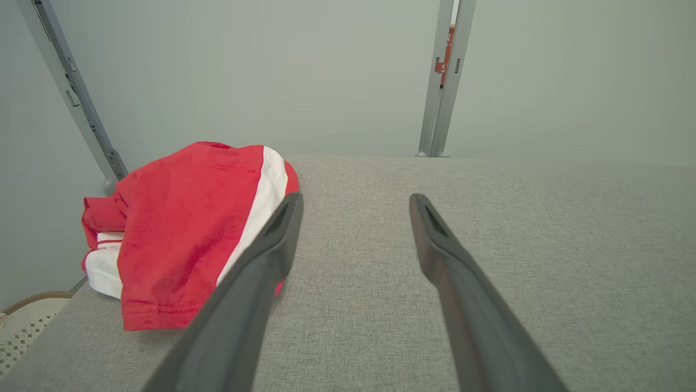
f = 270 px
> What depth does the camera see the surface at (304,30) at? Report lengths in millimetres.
Looks like 630 mm.
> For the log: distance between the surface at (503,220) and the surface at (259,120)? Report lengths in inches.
Estimated: 26.0 in.
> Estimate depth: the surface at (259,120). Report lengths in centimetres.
Estimated at 75.4 cm.
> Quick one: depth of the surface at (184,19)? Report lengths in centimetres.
The surface at (184,19) sits about 62.1 cm away.
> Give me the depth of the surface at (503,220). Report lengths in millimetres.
319 mm or so.
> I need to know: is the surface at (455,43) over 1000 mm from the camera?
nope
